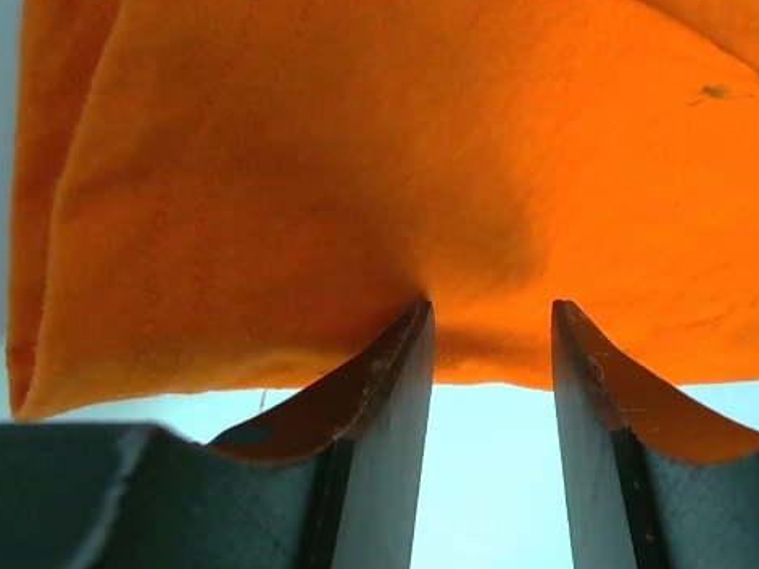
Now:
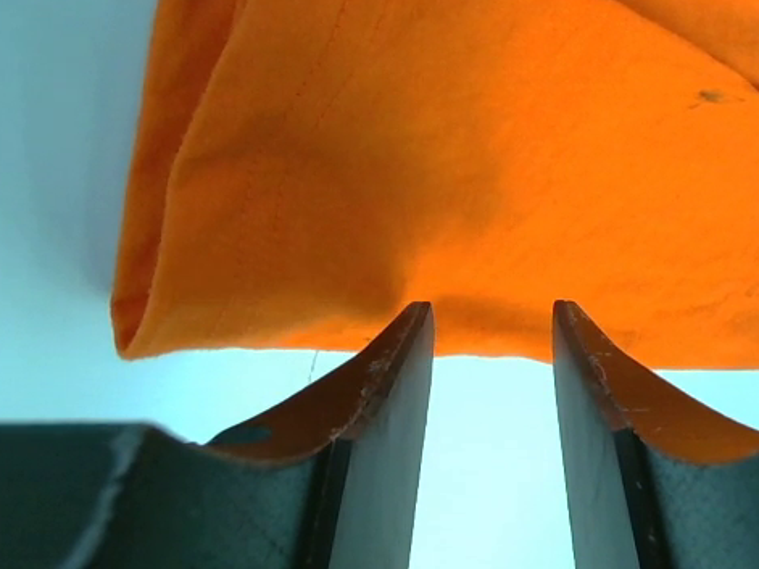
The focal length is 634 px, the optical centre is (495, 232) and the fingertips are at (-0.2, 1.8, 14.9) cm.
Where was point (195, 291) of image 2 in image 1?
[96, 343]
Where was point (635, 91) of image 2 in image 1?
[629, 87]
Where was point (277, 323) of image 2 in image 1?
[211, 367]
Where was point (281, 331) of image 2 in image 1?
[217, 374]
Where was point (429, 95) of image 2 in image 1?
[379, 98]
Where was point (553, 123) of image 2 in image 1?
[533, 126]
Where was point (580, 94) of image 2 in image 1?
[565, 92]
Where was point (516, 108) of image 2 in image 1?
[487, 110]
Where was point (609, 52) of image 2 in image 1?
[597, 43]
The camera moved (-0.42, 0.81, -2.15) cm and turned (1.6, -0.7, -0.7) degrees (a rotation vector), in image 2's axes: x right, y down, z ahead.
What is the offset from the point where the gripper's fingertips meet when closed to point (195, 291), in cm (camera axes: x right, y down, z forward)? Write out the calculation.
In image 1: (96, 343)
Lens distortion: small
With the camera's turn undone = (96, 343) rotated by (-1.6, 0.7, 0.7) degrees = (103, 356)
Parallax in x = 103 - 195 = -92 px
Pixels from centre = 103 - 495 = -392 px
Depth = (focal length * move right - pixels from centre * move ahead) / parallax = (634 * (-0.42) - (-392) * (-2.15)) / (-92) = (-266.28 - 842.8) / (-92) = -1109.08 / (-92) = 12.1 cm
Right of the camera = (x - centre x) * depth / focal length = (195 - 495) * 12.1 / 634 = -5.7 cm
Down from the camera = (y - centre y) * depth / focal length = (291 - 232) * 12.1 / 634 = 1.1 cm
From the fingertips = (right, down, depth) - fingertips = (-5.7, 1.1, 12.1) - (-0.2, 1.8, 14.9) = (-5.5, -0.7, -2.8) cm
Between the fingers? no
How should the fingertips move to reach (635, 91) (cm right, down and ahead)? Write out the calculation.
In image 1: (629, 87)
Lens distortion: small
With the camera's turn undone = (629, 87) rotated by (-1.6, 0.7, 0.7) degrees = (638, 107)
Parallax in y = 107 - 91 = 16 px
Pixels from centre = 107 - 232 = -125 px
Depth = (focal length * move down - pixels from centre * move ahead) / parallax = (634 * 0.81 - (-125) * (-2.15)) / 16 = (513.54 - 268.75) / 16 = 244.79 / 16 = 15.3 cm
Right of the camera = (x - centre x) * depth / focal length = (635 - 495) * 15.3 / 634 = 3.4 cm
Down from the camera = (y - centre y) * depth / focal length = (91 - 232) * 15.3 / 634 = -3.4 cm
From the fingertips = (right, down, depth) - fingertips = (3.4, -3.4, 15.3) - (-0.2, 1.8, 14.9) = (3.6, -5.2, 0.4) cm
Between the fingers? no
